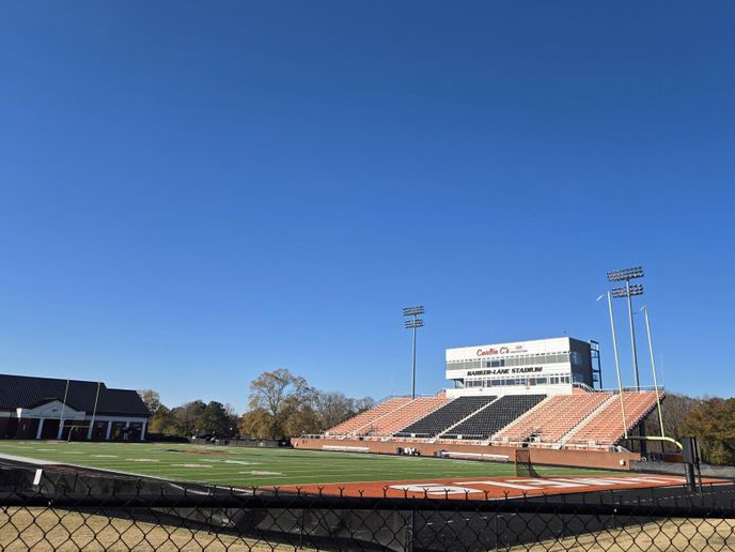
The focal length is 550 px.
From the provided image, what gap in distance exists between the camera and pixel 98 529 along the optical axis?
1122 cm

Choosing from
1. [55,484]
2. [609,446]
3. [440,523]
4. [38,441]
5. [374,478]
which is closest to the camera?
[440,523]

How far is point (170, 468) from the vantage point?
2668cm

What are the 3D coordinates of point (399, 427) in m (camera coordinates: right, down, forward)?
(3.61, 17.30, 63.64)

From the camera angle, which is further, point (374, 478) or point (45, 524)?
point (374, 478)

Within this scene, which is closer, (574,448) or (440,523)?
(440,523)

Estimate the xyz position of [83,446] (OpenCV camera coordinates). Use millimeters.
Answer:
(-23736, 14311, 47080)

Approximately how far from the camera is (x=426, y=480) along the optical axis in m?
24.9

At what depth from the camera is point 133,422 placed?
73054mm

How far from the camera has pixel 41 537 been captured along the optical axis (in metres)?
9.80

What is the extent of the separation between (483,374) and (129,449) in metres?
42.4

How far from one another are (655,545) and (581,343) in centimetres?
5910

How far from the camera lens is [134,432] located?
7277 cm

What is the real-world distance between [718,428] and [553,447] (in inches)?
555

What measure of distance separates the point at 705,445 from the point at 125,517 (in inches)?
1984

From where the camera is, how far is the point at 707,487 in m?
21.6

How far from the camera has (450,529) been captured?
31.3 feet

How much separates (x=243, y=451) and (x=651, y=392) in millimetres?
38939

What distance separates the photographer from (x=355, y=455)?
49.3 meters

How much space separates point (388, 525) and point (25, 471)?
12.7m

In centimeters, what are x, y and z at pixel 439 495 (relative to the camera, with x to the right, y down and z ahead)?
(234, 713, 1810)

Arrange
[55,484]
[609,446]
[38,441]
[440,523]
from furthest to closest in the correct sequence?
1. [38,441]
2. [609,446]
3. [55,484]
4. [440,523]

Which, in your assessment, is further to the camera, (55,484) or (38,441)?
(38,441)
